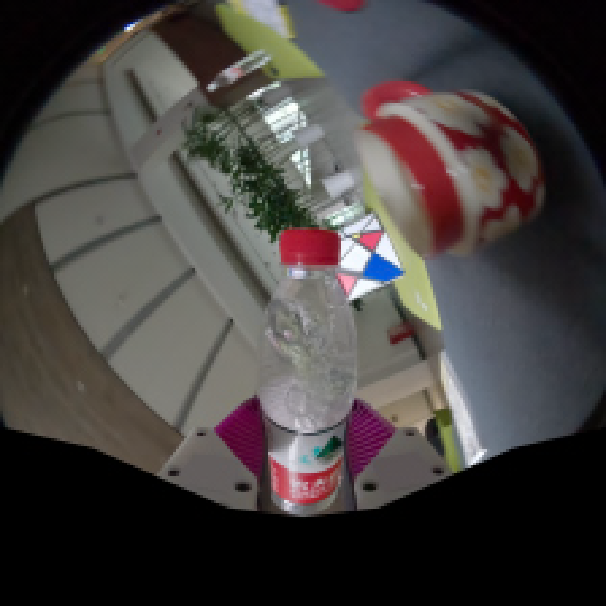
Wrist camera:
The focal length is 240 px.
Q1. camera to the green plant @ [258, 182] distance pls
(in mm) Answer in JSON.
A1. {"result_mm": 3214}

